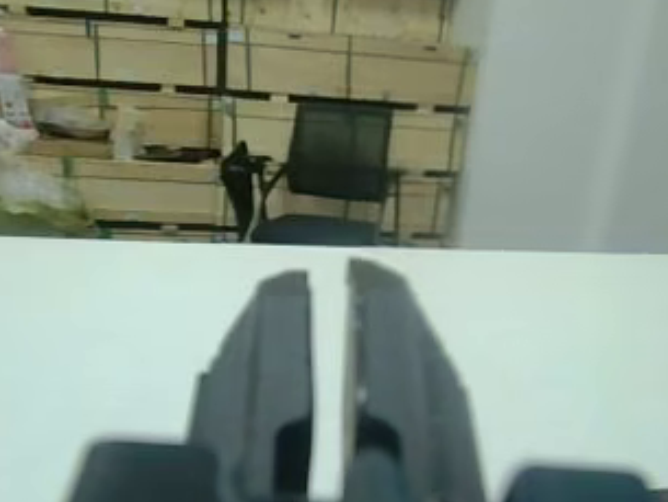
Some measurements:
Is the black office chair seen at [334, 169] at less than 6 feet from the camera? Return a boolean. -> False
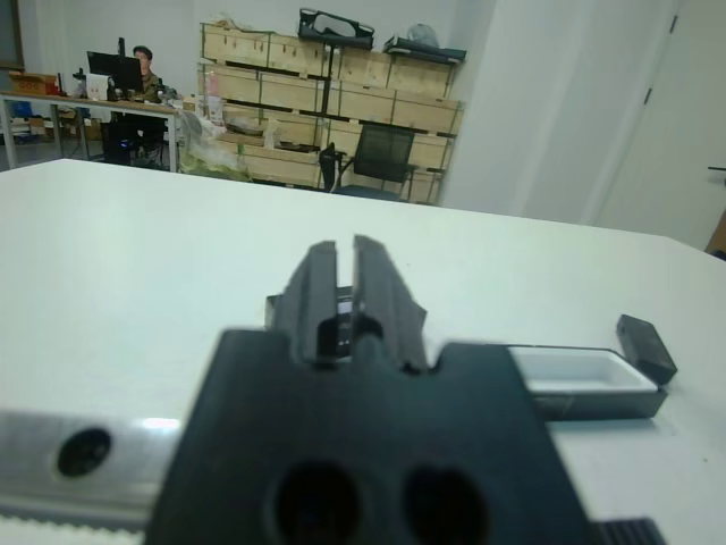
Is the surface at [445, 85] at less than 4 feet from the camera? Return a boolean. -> False
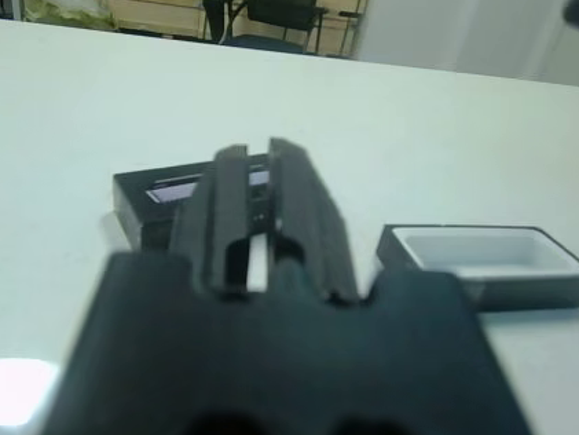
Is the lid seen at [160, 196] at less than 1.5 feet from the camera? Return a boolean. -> True
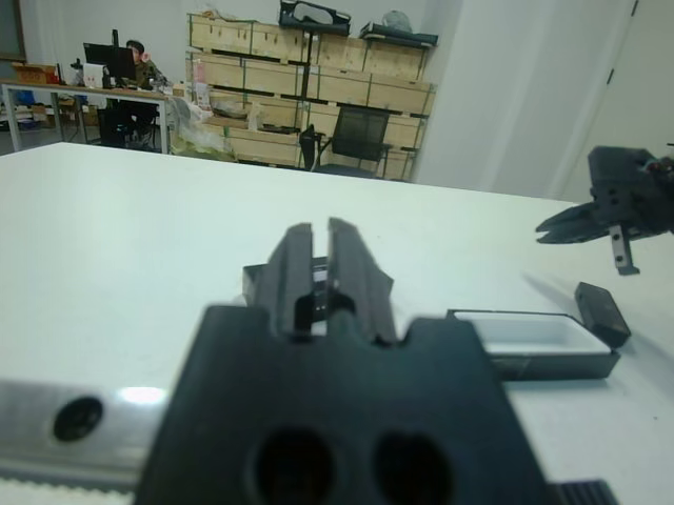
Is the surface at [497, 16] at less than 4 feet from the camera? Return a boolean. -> False
